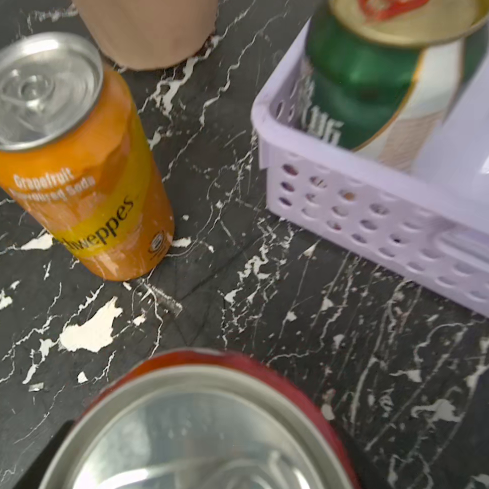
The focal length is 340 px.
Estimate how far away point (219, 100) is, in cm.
27.1
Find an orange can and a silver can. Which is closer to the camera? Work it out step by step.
Orange can: pixel (52, 119), depth ≈ 12.1 cm
Silver can: pixel (195, 460), depth ≈ 6.8 cm
Compare the depths: 6.8 < 12.1
Closer: silver can
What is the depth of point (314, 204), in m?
0.186
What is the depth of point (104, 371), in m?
0.197
